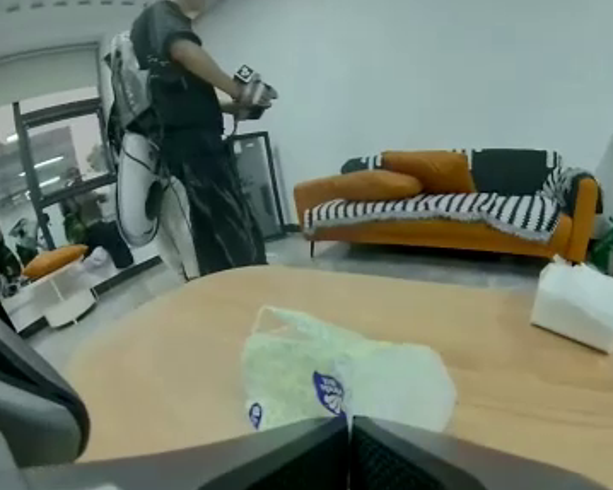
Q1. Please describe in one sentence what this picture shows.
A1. A pale plastic bag with purple markings lies on a light wooden table in front of a gripper, while a person holding a device stands near an orange sofa in the background.

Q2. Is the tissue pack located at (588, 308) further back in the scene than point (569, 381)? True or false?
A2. True.

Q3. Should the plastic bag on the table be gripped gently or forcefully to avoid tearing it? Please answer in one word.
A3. Gently

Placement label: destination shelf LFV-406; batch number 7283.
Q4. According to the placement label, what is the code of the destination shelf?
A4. The destination shelf is LFV-406.

